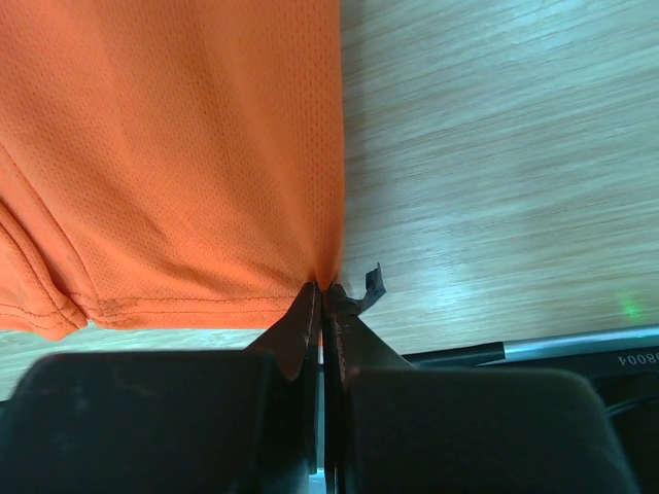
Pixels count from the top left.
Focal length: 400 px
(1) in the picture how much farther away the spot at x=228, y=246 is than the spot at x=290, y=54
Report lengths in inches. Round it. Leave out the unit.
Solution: 2
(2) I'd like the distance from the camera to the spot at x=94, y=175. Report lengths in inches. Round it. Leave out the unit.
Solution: 5
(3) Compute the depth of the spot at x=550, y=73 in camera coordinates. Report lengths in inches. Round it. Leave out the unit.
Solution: 4
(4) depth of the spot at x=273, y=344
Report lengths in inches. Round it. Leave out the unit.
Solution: 4
